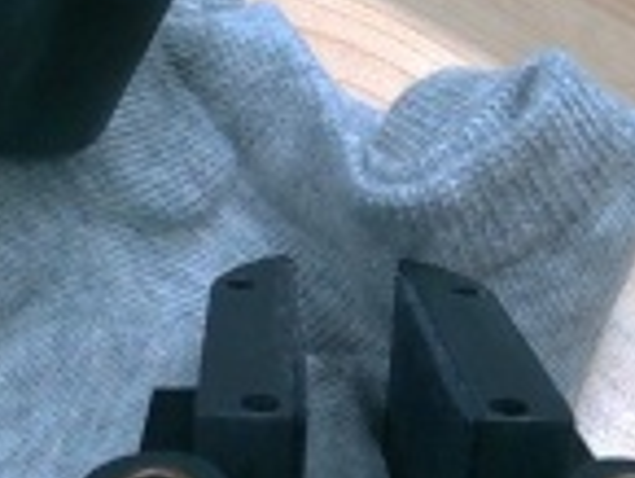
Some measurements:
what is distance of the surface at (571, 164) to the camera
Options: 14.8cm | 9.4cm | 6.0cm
9.4cm
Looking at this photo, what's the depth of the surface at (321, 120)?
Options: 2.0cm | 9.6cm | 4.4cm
9.6cm
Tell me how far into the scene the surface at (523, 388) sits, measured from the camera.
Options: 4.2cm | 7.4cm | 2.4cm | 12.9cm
7.4cm
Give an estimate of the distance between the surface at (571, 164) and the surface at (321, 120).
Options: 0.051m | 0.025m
0.025m
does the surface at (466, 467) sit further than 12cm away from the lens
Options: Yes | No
No
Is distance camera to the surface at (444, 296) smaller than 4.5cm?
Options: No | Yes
No
